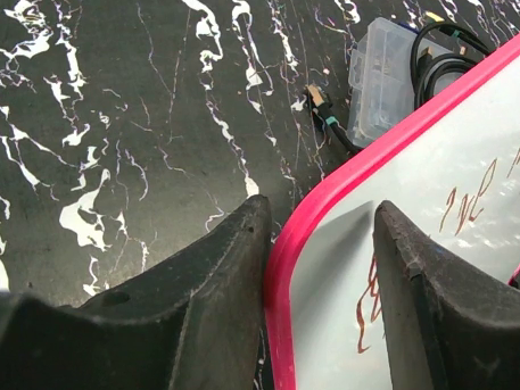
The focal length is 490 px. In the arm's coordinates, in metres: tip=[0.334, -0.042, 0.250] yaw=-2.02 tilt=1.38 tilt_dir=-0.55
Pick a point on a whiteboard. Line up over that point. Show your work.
Whiteboard: pixel (476, 164)
Where the gripper would land: (319, 205)
Error right in the image ≈ 0.083 m
Error up in the image ≈ 0.039 m
Image right, in the arm's axes = (cos(yaw), sin(yaw)) = (cos(-2.02), sin(-2.02)) = (-0.434, -0.901)
Image up, in the arm's axes = (-sin(yaw), cos(yaw)) = (0.901, -0.434)
Move = error right * image right + error up * image up = 0.083 * (-0.434, -0.901) + 0.039 * (0.901, -0.434) = (-0.001, -0.092) m
Goal = tip + move = (0.334, -0.042) + (-0.001, -0.092) = (0.333, -0.134) m
Length of the move = sqrt((-0.001)^2 + (-0.092)^2) = 0.092 m
Lined up before the move (within 0.02 m)? 0.092 >= 0.02, so no
